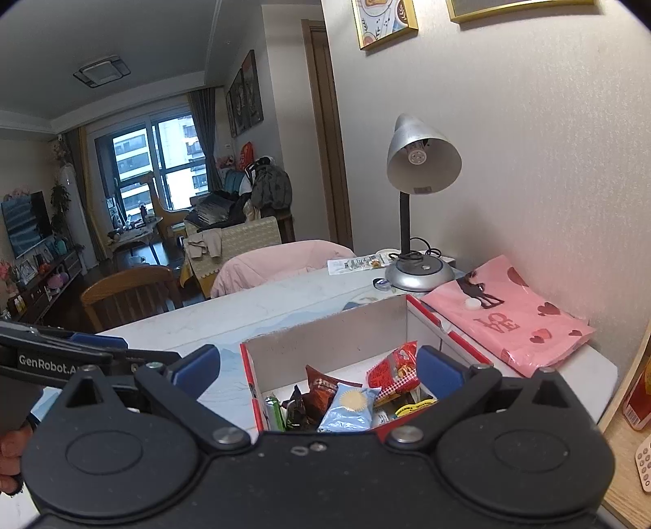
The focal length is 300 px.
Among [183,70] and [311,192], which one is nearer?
[311,192]

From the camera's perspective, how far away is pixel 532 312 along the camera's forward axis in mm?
530

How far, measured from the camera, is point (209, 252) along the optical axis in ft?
6.710

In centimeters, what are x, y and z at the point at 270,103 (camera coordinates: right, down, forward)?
(-38.0, -134.8, 204.8)

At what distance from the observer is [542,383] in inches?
2.81

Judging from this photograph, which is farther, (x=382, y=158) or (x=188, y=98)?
(x=188, y=98)

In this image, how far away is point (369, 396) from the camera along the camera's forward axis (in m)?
0.369

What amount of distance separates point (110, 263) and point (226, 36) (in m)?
3.571

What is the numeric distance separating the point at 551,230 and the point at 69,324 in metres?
3.753

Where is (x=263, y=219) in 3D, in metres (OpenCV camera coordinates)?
(-0.411, -0.428, 2.175)

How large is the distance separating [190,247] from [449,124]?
181.5 centimetres

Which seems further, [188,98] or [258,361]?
[188,98]

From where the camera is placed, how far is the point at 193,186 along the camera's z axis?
4.541 meters

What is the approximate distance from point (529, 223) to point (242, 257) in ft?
2.824

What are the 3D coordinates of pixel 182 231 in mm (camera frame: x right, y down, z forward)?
(-2073, -706, 4237)

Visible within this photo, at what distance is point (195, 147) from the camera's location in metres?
4.359

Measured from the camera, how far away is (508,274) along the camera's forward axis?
0.630m

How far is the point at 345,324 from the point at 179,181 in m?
4.885

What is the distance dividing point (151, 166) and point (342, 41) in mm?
4379

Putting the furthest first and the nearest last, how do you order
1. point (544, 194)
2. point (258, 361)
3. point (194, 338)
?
point (194, 338)
point (544, 194)
point (258, 361)

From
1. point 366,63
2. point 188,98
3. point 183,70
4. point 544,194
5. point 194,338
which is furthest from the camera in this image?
point 188,98

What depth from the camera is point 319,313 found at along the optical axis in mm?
680

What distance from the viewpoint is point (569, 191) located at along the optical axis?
0.433 meters
